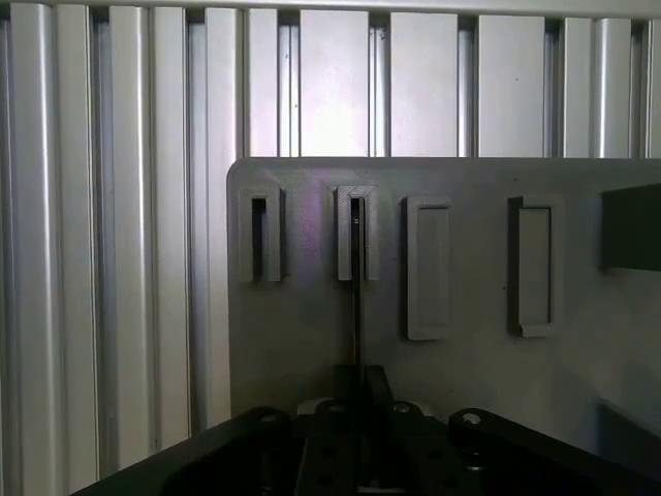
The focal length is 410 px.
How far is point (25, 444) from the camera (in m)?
0.170
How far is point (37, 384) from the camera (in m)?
0.170
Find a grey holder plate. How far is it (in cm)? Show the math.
Position in the image: (452, 319)
Edge pixels: (444, 159), (444, 414)
Size in pixels = 414 - 159 = 255 px
True size: about 11.0 cm
Depth = focal length * true size / size in pixels = 410 * 11.0 / 255 = 17.7 cm
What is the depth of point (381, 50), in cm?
17.9
